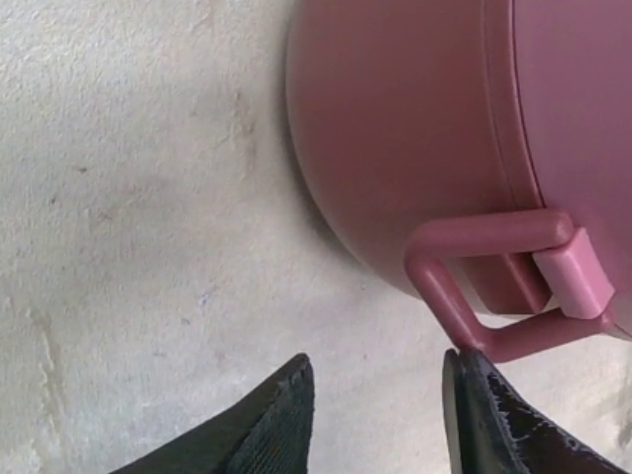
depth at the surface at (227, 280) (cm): 20.1
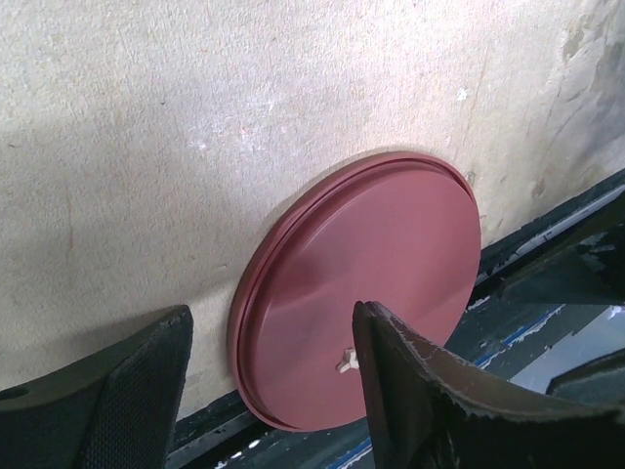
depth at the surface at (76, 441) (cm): 6.1
